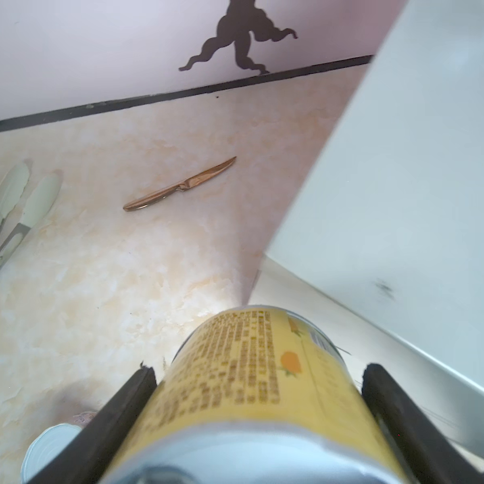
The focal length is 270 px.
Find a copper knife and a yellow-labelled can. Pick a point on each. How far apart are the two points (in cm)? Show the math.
Copper knife: at (165, 194), depth: about 47.5 cm
Yellow-labelled can: at (260, 402), depth: about 5.4 cm
Gap in the image plane: about 18.0 cm
Depth gap = 47.5 - 5.4 = 42.1 cm
Distance = sqrt(gap in the image plane^2 + depth gap^2) = sqrt(18.0^2 + 42.1^2) = 45.8 cm
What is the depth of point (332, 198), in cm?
10.0
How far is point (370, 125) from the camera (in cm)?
11.2
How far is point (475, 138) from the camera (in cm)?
11.5
